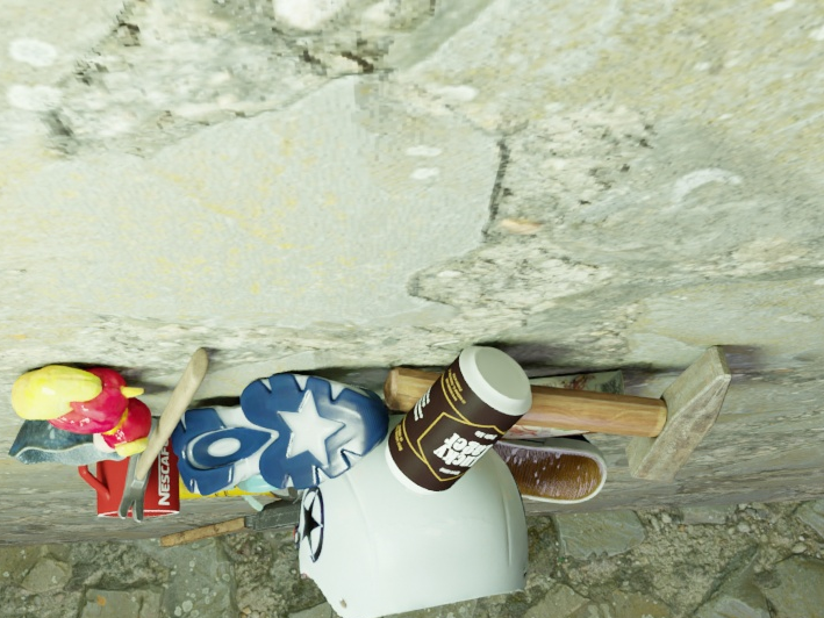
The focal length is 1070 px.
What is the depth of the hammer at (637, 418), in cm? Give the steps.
Edges: (388, 407), (730, 383)
True size across the view ≈ 30.7 cm
Apparent size = √((730 - 388)² + (407 - 383)²) = 343 px
Depth = focal length × true size / apparent size = 1070 × 30.7 / 343 = 95.8 cm
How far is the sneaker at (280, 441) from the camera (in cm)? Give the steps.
Edges: (172, 437), (389, 423)
True size across the view ≈ 20.7 cm
Apparent size = √((389 - 172)² + (437 - 423)²) = 217 px
Depth = focal length × true size / apparent size = 1070 × 20.7 / 217 = 102.1 cm
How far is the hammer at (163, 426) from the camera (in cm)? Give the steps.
Edges: (198, 349), (124, 518)
True size across the view ≈ 16.7 cm
Apparent size = √((198 - 124)² + (518 - 349)²) = 184 px
Depth = focal length × true size / apparent size = 1070 × 16.7 / 184 = 97.1 cm
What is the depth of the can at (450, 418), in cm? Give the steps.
Edges: (514, 359), (401, 476)
True size across the view ≈ 13.6 cm
Apparent size = √((514 - 401)² + (476 - 359)²) = 163 px
Depth = focal length × true size / apparent size = 1070 × 13.6 / 163 = 89.3 cm
